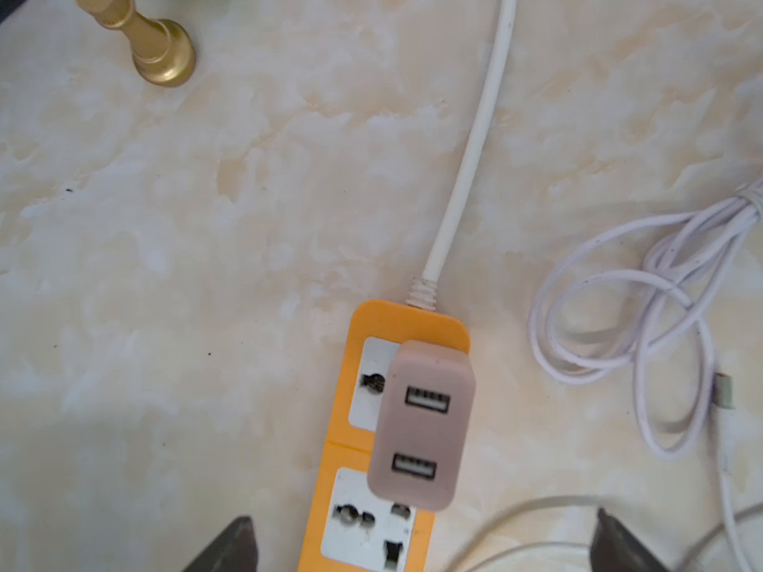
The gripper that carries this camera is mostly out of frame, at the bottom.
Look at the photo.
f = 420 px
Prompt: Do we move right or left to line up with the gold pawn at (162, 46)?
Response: left

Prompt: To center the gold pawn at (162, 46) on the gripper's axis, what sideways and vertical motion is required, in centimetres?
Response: left by 12.1, up by 10.3

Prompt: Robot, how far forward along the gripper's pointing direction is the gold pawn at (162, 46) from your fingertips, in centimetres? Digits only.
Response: 15.6

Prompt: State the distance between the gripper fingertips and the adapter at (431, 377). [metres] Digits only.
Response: 0.040

